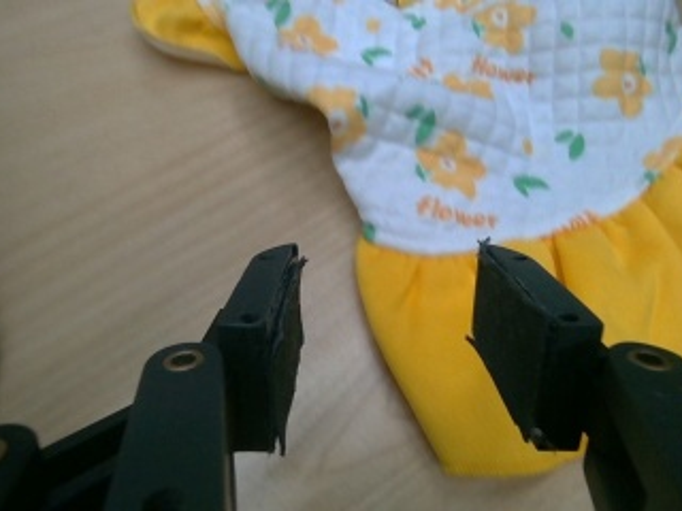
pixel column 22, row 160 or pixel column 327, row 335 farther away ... Pixel column 22, row 160.
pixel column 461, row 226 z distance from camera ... 17.4 centimetres.
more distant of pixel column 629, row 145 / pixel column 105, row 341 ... Pixel column 629, row 145.
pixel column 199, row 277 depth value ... 17.0 centimetres.
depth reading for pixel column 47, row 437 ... 14.1 centimetres.
